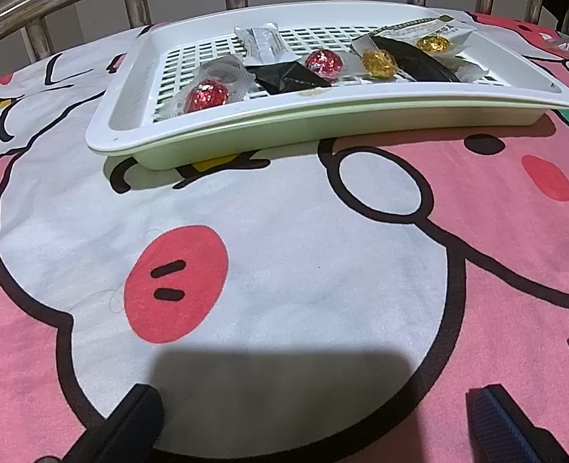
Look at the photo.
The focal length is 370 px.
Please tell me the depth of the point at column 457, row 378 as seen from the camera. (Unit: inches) 4.2 in or so.
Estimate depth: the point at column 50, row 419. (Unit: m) Maybe 0.103 m.
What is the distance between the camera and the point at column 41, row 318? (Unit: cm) It's 13.4 cm away.
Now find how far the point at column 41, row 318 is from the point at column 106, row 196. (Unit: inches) It comes to 2.9 in.
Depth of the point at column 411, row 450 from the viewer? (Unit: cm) 9.1 cm, roughly.
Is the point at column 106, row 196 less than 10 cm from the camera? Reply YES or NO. NO
